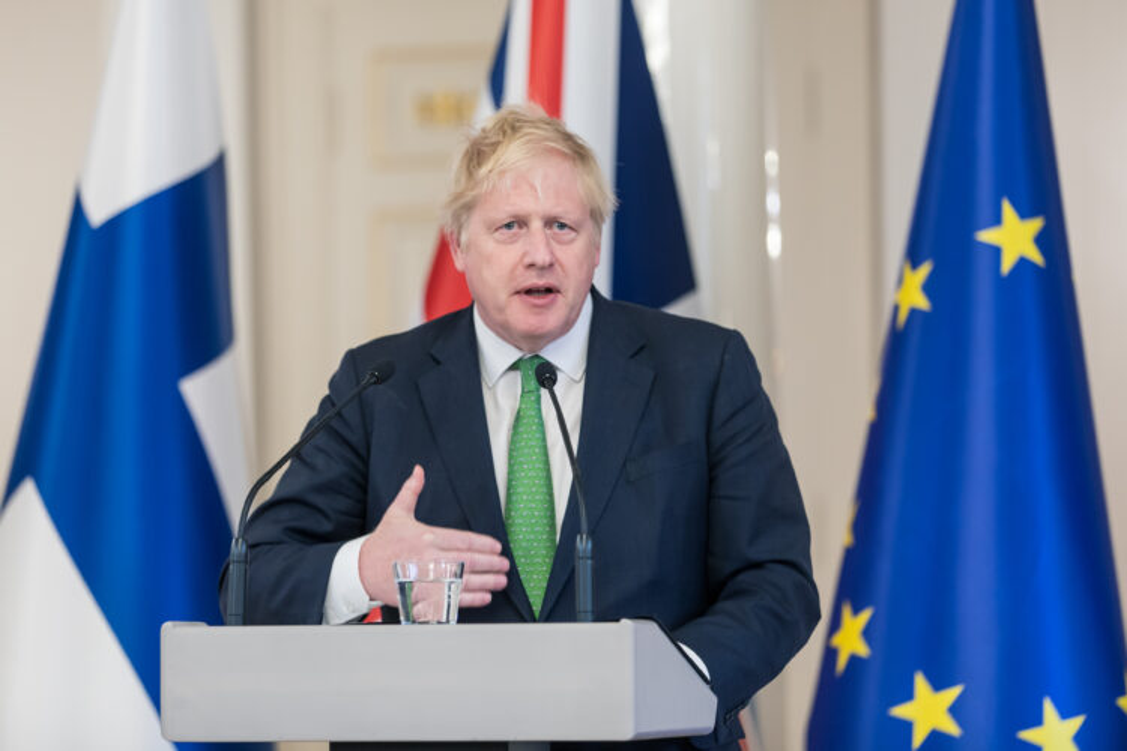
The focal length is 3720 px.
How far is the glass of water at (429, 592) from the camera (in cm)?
397.3
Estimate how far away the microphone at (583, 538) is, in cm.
398.0
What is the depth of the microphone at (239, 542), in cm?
411.3
